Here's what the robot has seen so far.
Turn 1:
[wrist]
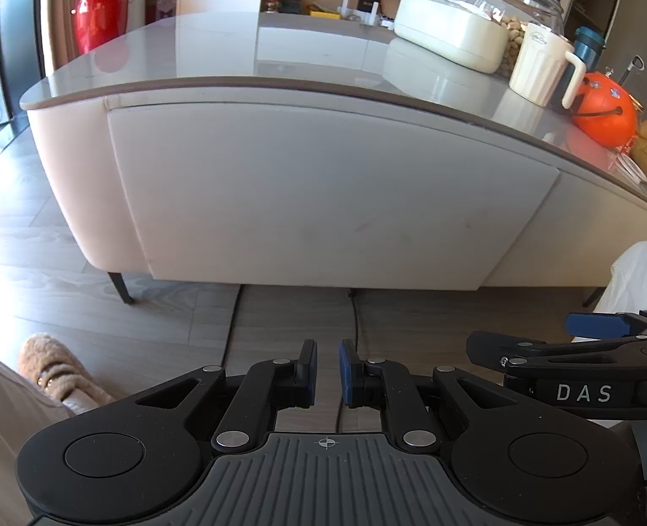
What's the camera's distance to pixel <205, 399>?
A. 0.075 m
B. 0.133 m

A. 0.075 m

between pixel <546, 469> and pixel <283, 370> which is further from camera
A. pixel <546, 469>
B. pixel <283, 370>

B. pixel <283, 370>

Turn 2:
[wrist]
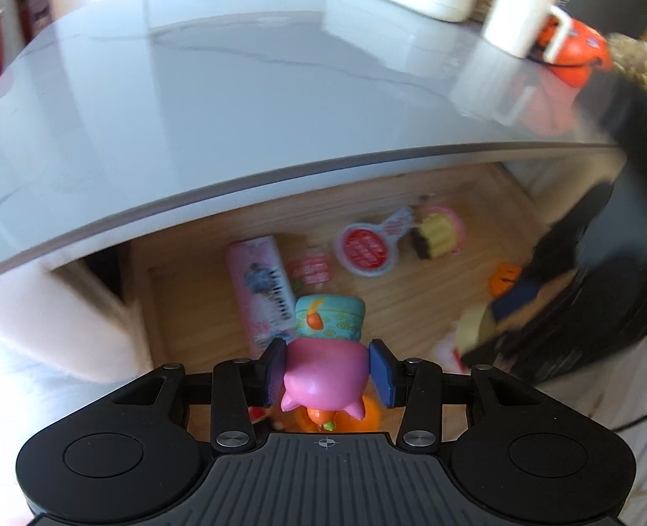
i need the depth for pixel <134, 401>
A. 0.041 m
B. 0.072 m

B. 0.072 m

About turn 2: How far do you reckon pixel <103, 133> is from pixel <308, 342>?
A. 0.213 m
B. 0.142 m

B. 0.142 m

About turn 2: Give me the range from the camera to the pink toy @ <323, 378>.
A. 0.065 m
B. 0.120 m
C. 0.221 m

B. 0.120 m

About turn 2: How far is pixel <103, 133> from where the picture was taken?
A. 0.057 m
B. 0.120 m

B. 0.120 m

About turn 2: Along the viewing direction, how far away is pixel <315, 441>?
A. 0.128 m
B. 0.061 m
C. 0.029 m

B. 0.061 m

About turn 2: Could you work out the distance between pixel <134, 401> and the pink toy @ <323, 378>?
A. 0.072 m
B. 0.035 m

A. 0.072 m

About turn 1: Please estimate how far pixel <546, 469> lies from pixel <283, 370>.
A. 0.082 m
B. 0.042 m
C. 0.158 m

A. 0.082 m

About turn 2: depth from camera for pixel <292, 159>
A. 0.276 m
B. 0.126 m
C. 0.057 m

B. 0.126 m

